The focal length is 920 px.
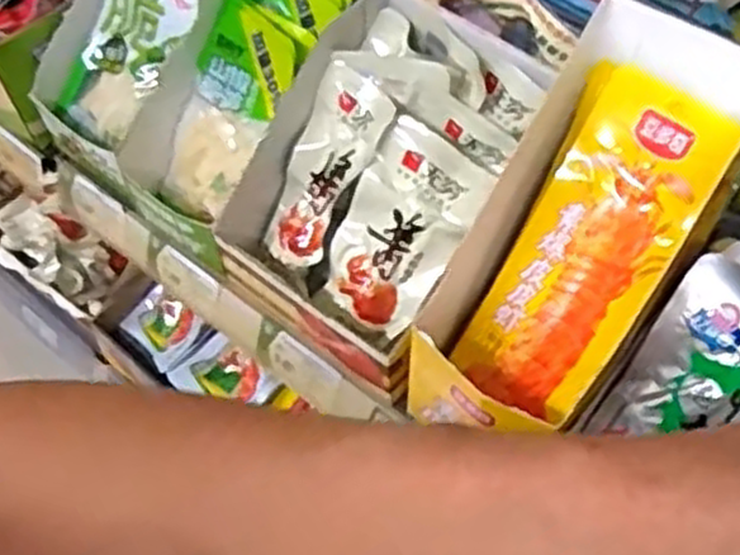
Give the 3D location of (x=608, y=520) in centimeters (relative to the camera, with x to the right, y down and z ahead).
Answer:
(7.7, 7.8, 29.8)

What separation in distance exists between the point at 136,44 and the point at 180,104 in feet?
0.207

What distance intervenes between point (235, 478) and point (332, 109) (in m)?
0.312

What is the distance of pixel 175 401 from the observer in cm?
33.4

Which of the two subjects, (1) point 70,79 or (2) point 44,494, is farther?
(1) point 70,79

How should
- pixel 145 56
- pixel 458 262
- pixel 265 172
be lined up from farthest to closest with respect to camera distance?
pixel 145 56 > pixel 265 172 > pixel 458 262

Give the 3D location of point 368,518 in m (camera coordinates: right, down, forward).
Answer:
(-0.001, 0.083, 0.317)

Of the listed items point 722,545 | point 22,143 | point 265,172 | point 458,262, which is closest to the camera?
point 722,545

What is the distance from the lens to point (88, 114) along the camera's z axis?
2.171 ft

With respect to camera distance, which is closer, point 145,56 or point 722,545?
point 722,545

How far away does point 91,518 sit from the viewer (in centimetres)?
31.5

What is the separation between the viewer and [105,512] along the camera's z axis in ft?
1.033

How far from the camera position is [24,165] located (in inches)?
29.35

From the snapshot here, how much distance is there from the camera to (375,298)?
561 mm

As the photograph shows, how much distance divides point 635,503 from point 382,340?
28.8 centimetres

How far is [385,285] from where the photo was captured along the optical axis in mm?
558

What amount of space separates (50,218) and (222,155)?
0.329m

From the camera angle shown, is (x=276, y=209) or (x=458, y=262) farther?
(x=276, y=209)

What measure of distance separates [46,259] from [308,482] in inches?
25.02

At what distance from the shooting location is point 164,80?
0.628 m

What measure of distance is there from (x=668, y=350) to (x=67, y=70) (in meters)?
0.460

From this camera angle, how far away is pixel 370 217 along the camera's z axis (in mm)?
558

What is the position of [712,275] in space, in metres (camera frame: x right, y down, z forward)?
(0.169, -0.001, 0.455)
